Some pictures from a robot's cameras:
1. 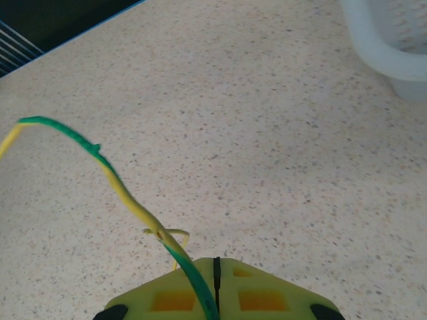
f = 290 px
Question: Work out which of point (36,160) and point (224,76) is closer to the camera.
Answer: point (224,76)

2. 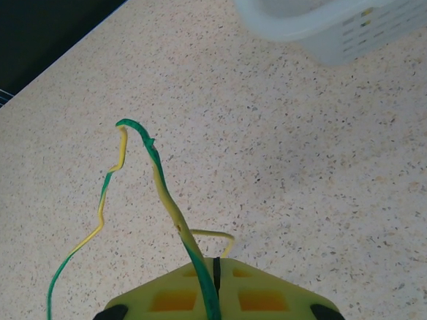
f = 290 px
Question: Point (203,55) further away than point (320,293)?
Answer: Yes.

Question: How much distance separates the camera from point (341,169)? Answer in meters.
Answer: 0.219

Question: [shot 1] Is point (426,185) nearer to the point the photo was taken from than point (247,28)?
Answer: Yes.

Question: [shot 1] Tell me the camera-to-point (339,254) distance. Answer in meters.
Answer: 0.219

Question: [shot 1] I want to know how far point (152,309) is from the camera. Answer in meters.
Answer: 0.064

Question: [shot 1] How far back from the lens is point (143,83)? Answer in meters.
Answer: 0.378

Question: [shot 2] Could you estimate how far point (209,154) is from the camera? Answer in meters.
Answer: 0.284

